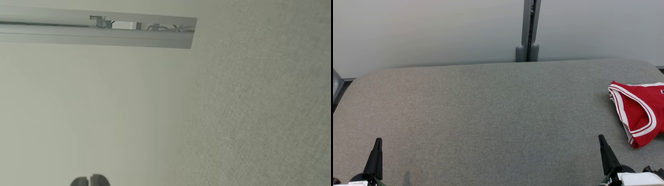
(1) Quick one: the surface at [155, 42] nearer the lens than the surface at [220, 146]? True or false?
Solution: false
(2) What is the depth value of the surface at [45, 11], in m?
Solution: 0.682 m
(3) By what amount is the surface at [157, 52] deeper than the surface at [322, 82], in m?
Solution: 0.573 m
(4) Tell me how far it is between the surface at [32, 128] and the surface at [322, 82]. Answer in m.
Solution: 0.736 m
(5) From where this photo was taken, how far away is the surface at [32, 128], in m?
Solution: 0.766 m
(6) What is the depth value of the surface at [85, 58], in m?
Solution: 0.738 m
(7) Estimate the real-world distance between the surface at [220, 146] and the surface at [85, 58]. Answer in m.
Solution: 0.523 m
